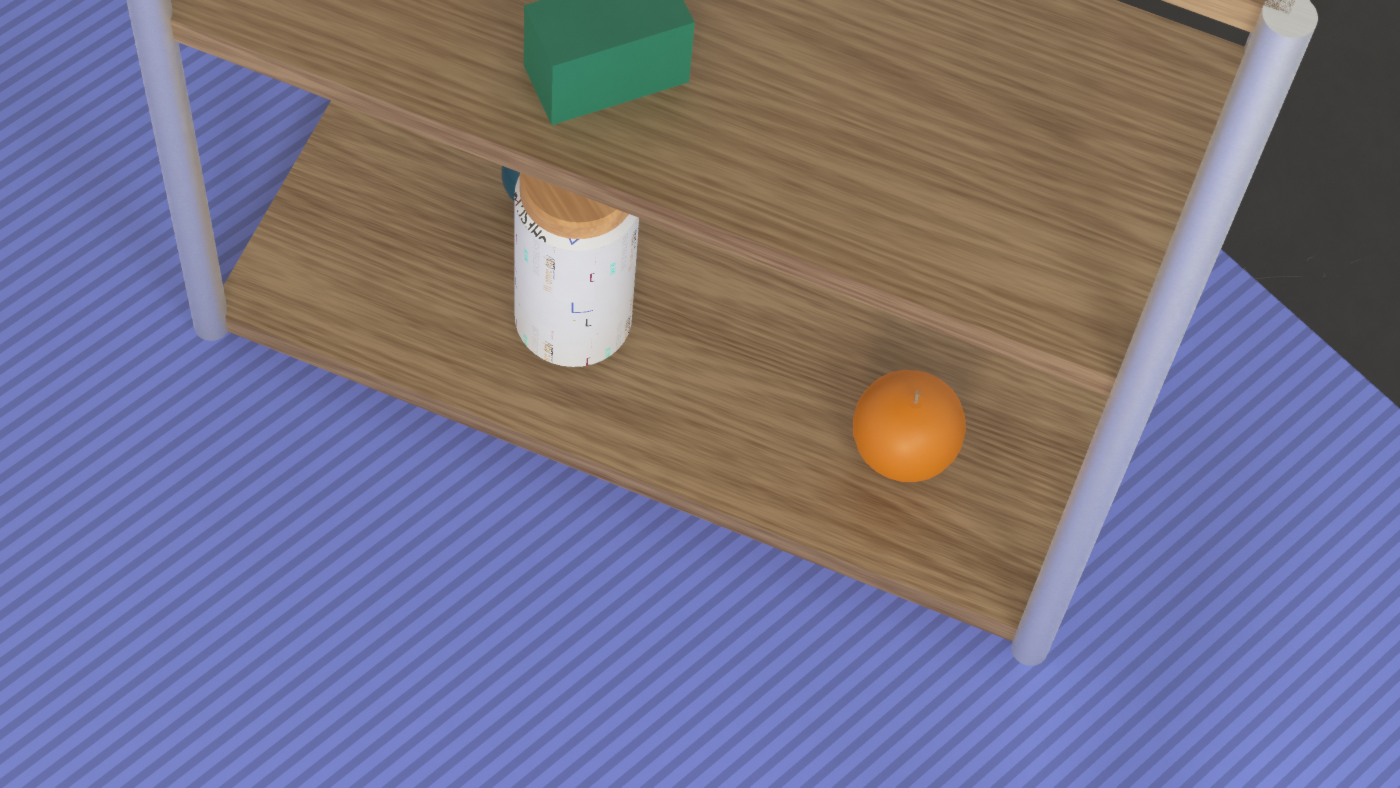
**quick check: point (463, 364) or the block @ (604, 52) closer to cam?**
block @ (604, 52)

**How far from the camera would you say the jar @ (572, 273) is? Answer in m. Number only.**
1.4

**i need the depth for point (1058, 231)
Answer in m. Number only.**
1.3

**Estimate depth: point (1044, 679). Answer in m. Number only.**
1.5

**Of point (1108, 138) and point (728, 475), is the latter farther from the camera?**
Yes.

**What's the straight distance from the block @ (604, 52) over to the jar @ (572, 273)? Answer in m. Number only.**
0.2

